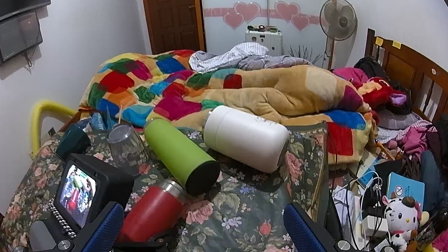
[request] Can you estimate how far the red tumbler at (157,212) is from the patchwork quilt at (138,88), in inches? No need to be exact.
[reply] 29 inches
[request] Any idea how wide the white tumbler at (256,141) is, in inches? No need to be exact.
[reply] 3 inches
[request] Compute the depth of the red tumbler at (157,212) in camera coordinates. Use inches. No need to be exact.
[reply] 9 inches
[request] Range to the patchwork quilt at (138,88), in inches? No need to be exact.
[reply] 32 inches
